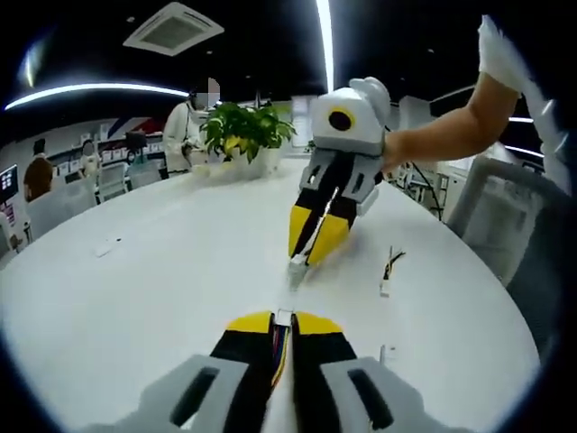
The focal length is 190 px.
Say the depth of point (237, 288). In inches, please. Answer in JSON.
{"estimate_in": 6}

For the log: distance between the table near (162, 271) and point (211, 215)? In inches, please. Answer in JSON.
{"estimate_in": 7}

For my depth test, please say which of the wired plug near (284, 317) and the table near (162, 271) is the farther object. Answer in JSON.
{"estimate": "table"}

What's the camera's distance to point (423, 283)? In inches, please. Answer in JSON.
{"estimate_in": 6}

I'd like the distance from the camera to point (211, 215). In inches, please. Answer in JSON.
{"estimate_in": 14}

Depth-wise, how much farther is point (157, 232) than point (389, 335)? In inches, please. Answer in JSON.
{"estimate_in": 7}

